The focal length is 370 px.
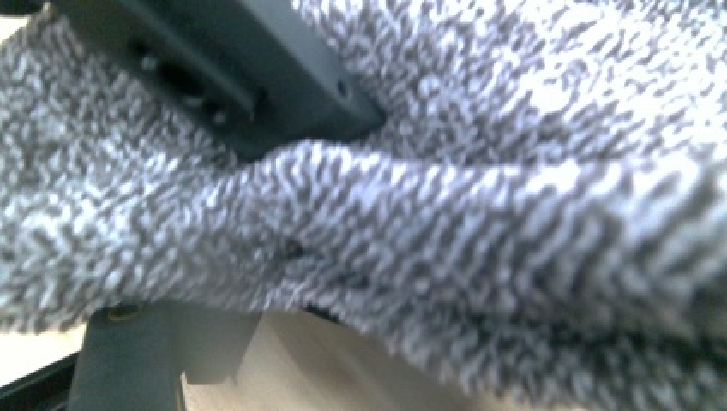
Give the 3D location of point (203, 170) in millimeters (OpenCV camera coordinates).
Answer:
(-28, -6, 64)

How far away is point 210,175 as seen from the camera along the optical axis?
0.210ft

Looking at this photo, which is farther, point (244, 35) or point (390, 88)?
point (390, 88)

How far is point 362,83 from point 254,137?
0.068ft

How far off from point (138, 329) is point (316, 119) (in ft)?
0.150

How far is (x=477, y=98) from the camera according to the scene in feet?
0.209

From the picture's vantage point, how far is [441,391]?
0.091m

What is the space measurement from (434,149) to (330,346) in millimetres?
60

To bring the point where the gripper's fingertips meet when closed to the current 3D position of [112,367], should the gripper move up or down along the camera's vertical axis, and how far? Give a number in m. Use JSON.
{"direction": "down", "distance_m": 0.017}

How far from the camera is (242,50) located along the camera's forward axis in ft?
0.150

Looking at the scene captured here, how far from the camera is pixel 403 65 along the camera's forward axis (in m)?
0.064

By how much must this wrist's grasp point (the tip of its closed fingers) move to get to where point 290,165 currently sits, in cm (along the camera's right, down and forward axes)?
(-2.0, -1.3, -5.5)

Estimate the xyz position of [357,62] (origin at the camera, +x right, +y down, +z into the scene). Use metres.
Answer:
(-0.001, -0.025, 0.064)

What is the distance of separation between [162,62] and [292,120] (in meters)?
0.018

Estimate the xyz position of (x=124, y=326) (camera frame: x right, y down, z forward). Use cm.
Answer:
(-3.9, 2.0, 6.1)

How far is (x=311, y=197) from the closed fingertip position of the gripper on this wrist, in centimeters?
5.9

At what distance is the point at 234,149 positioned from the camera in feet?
0.201

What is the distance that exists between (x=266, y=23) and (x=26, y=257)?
0.051 metres

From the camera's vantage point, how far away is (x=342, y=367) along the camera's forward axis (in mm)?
94

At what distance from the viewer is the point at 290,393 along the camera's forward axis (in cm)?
9.1

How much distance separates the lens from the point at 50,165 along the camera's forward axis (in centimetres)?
6.1
